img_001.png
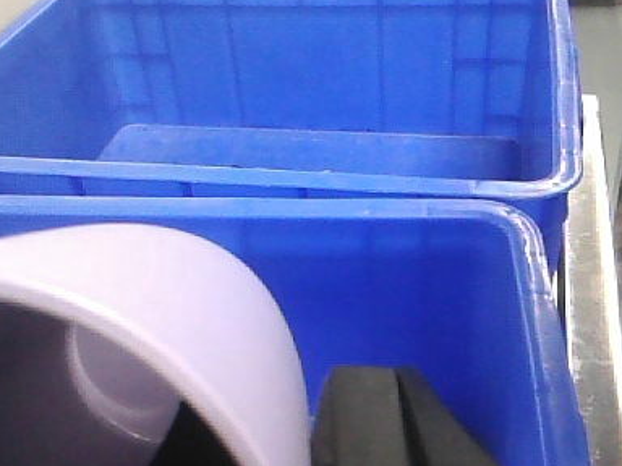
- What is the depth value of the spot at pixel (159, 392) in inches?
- Roughly 6.8 inches.
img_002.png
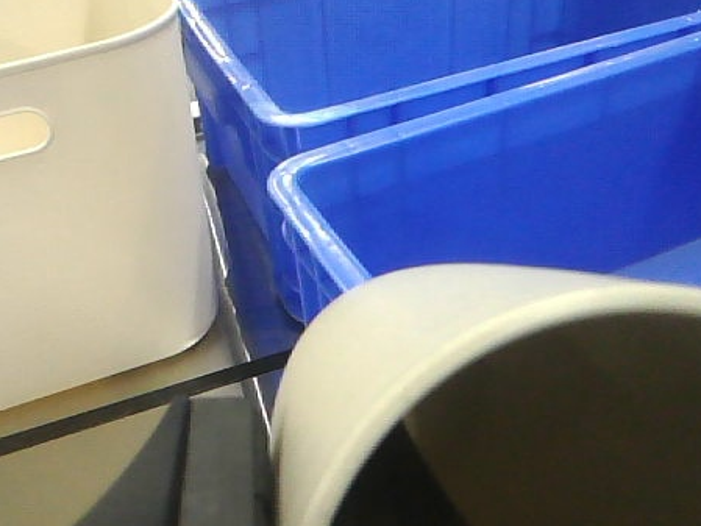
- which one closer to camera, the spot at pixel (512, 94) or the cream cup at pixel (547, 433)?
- The cream cup at pixel (547, 433).
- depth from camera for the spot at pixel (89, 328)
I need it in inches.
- Roughly 18.8 inches.
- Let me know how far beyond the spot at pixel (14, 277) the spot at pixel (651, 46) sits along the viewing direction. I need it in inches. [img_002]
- Roughly 2.7 inches.
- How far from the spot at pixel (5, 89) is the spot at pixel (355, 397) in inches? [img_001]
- Roughly 22.3 inches.
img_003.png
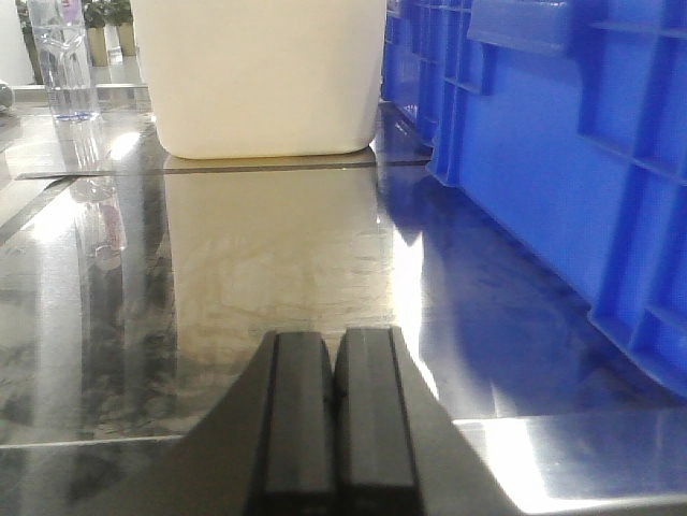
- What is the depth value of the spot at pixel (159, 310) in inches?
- Roughly 11.1 inches.
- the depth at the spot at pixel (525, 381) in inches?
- Roughly 9.0 inches.
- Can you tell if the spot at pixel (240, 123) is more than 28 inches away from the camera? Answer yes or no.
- No.
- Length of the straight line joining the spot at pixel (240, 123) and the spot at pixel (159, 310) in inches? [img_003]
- Roughly 10.6 inches.
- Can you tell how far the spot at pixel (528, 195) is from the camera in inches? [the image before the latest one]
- Roughly 18.7 inches.
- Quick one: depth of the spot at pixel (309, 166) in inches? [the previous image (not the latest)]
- Roughly 15.5 inches.
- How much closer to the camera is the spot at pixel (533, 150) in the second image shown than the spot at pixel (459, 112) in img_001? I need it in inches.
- 10.5 inches.
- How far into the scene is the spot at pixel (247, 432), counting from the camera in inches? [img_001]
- Roughly 3.3 inches.
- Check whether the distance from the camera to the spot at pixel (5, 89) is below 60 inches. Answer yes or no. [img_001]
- Yes.
